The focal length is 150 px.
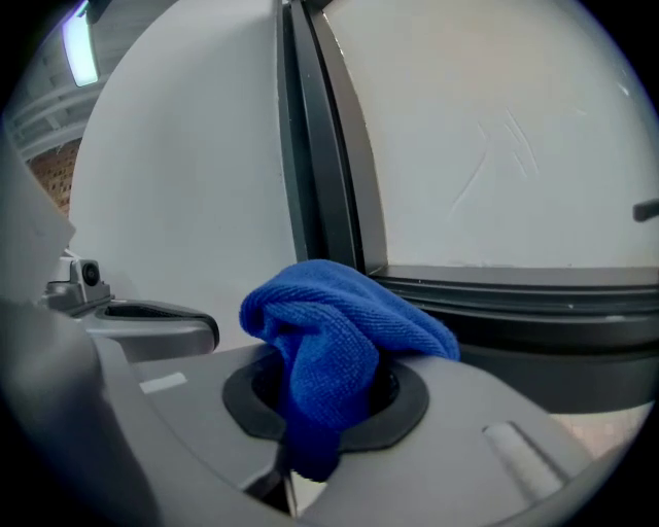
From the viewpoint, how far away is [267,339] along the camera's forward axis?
0.248ft

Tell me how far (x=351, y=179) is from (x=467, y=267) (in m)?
0.160

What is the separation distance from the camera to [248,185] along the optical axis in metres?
0.176

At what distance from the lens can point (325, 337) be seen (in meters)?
0.064

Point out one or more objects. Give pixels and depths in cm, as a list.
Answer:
- bunched blue cloth (330, 335): 6.3 cm

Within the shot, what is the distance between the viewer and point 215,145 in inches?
5.62

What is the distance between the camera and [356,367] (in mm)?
63

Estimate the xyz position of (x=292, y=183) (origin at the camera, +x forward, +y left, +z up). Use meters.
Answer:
(0.187, 0.048, 0.099)

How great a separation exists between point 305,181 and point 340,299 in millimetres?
167

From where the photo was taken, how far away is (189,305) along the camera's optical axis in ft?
0.455

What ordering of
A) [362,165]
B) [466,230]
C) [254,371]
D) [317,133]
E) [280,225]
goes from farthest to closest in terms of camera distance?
[280,225], [362,165], [317,133], [466,230], [254,371]

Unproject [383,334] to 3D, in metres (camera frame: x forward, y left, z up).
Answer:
(0.066, -0.025, -0.034)

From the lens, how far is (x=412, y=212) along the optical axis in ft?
0.567

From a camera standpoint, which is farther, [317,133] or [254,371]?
[317,133]

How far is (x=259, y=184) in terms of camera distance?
18.5 centimetres

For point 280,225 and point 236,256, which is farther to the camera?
point 280,225

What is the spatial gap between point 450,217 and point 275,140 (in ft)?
0.838

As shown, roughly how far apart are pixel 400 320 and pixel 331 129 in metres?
0.195
